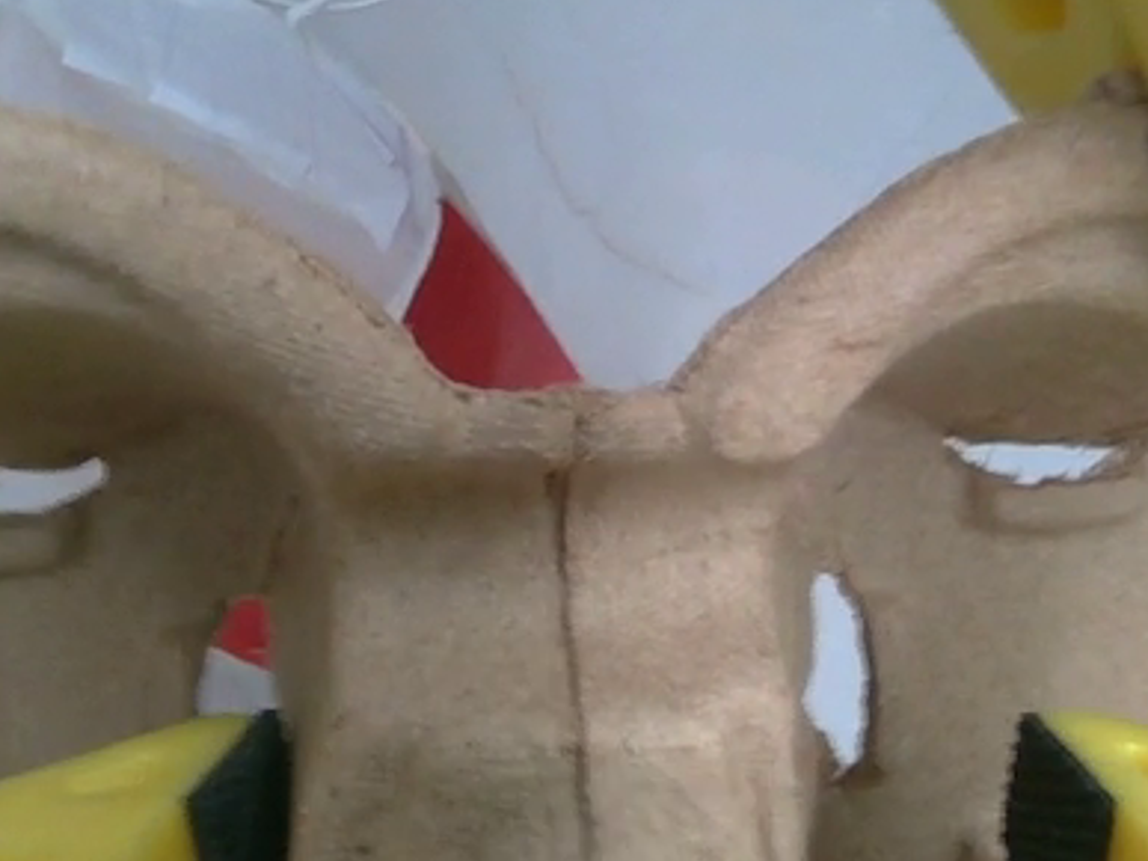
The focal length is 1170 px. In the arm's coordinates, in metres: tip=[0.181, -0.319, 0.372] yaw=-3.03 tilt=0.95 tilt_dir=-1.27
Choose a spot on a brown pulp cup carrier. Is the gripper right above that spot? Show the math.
Brown pulp cup carrier: pixel (582, 829)
Spot straight below the gripper: (647, 771)
Offset right in the picture ≈ 0.001 m
Offset up in the picture ≈ -0.006 m
Picture right, in the arm's axes = (cos(yaw), sin(yaw)) = (cos(-3.03), sin(-3.03)) = (-0.994, -0.111)
Picture up, in the arm's axes = (-sin(yaw), cos(yaw)) = (0.111, -0.994)
Move = offset right * picture right + offset up * picture up = 0.001 * (-0.994, -0.111) + (-0.006) * (0.111, -0.994) = (-0.002, 0.006) m
Target = tip + move = (0.181, -0.319) + (-0.002, 0.006) = (0.179, -0.313) m
Distance to move = sqrt((-0.002)^2 + 0.006^2) = 0.006 m
Lined up (within 0.02 m)? 0.006 < 0.02, so yes
